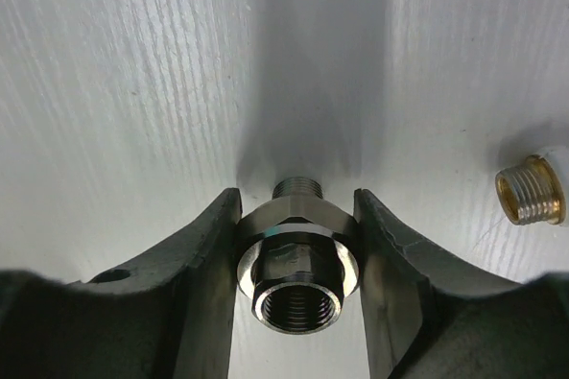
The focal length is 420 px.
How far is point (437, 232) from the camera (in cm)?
17.1
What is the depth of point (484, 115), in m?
0.14
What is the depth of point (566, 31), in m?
0.13
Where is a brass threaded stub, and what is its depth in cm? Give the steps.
Location: (527, 182)
Edge pixels: (503, 210), (558, 183)
Size in pixels = √((558 - 503)² + (210 - 183)²) = 61 px
Physical size ≈ 2.1 cm
Distance from the camera = focal length × physical size / size in pixels = 420 × 2.1 / 61 = 14.5 cm
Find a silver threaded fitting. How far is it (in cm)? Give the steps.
Location: (289, 184)
Edge pixels: (274, 187), (320, 187)
Size in pixels = 320 - 274 = 46 px
Physical size ≈ 1.7 cm
Distance from the camera = focal length × physical size / size in pixels = 420 × 1.7 / 46 = 15.5 cm
